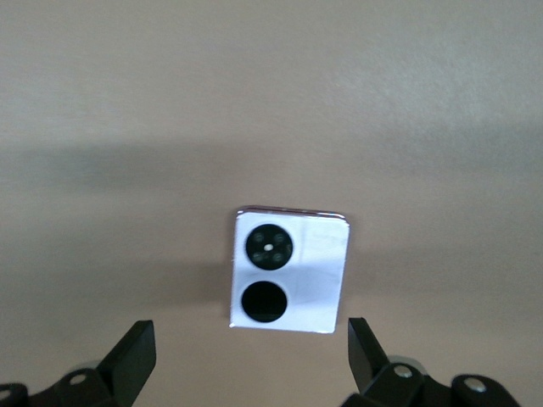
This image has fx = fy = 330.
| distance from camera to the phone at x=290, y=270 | 21 cm. |
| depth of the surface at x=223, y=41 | 20 cm. |
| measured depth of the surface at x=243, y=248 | 21 cm. |
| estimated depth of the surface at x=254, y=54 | 20 cm. |
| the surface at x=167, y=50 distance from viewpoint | 20 cm. |
